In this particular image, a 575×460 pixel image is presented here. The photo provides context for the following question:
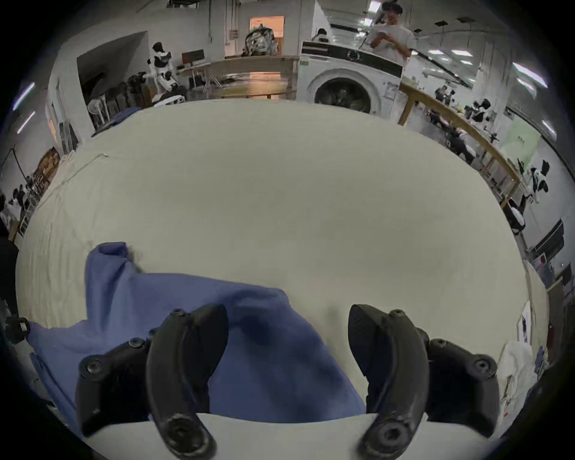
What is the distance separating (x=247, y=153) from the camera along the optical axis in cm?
24.8

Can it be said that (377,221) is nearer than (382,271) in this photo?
No

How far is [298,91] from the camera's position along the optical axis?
32.25 inches

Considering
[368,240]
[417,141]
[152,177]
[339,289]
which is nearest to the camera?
[339,289]

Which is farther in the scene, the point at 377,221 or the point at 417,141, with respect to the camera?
the point at 417,141

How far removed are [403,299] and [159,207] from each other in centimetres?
31.0

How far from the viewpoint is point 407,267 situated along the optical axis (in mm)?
158

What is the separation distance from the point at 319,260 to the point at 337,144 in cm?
23.6

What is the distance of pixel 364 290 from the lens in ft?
0.477

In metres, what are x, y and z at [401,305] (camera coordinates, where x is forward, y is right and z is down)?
(0.137, 0.116, 0.076)

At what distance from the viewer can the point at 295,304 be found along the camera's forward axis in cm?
14.0

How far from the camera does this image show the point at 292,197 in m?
0.201

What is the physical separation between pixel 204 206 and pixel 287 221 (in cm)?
10.2

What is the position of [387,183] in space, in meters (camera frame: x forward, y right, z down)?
(0.230, 0.157, -0.073)

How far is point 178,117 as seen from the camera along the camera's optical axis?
0.376 meters

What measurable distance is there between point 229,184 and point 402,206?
240 mm

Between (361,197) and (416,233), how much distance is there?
9.0 cm

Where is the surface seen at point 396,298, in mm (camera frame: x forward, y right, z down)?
(140, 110, 69)

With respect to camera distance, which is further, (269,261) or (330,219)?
(330,219)

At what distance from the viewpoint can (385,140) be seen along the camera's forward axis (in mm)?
328

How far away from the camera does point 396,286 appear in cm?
14.7

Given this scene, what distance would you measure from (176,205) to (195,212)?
0.035m

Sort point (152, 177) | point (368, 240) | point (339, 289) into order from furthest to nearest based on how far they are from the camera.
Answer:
1. point (152, 177)
2. point (368, 240)
3. point (339, 289)
